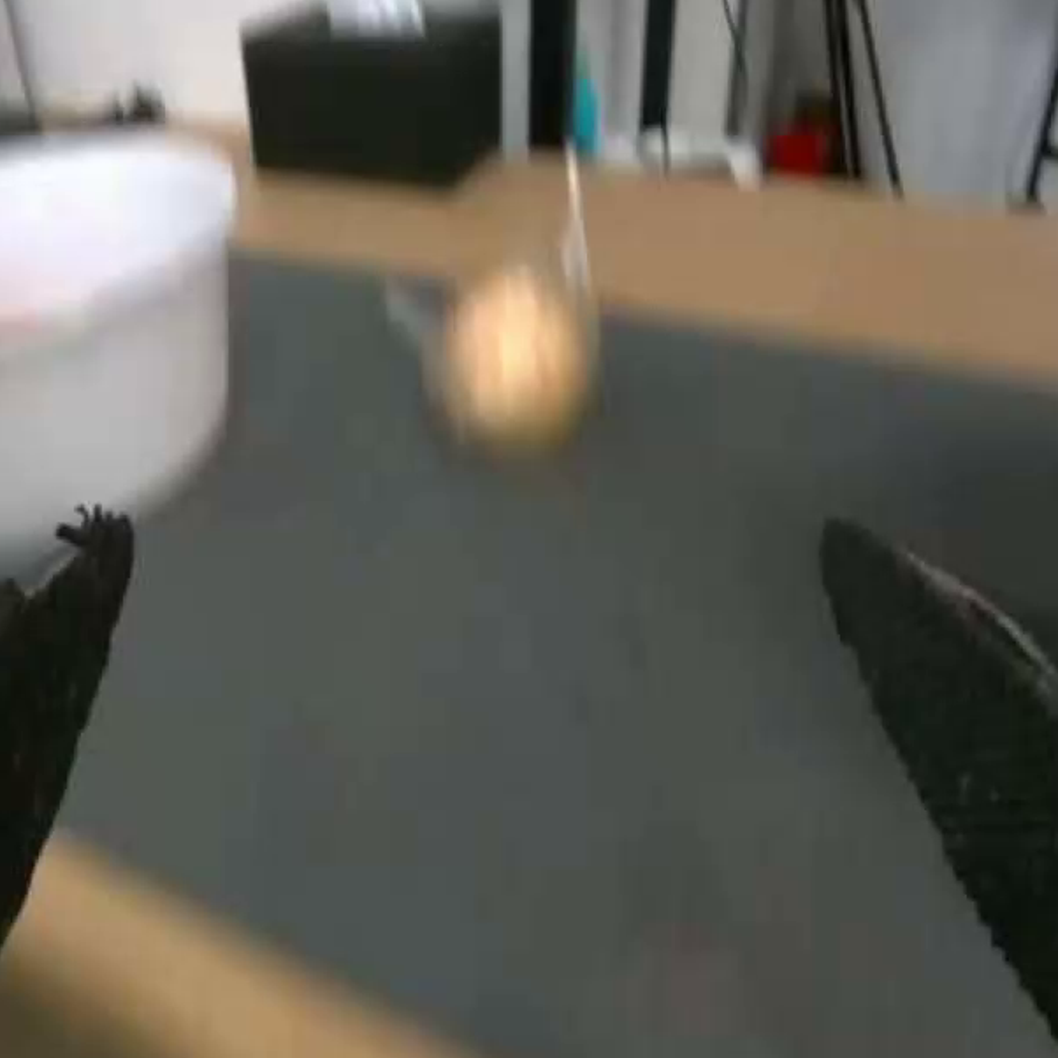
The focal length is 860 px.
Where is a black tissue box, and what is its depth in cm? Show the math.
Position in the image: (345, 101)
Edge pixels: (247, 86), (500, 101)
Size in the image = sqrt((500 - 247)**2 + (101 - 86)**2) = 253 px
Actual size ~ 22.3 cm
Distance = focal length * actual size / size in the image = 860 * 22.3 / 253 = 75.8 cm
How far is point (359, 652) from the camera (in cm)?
34.5
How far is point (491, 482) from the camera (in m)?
0.420
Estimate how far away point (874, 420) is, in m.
0.440
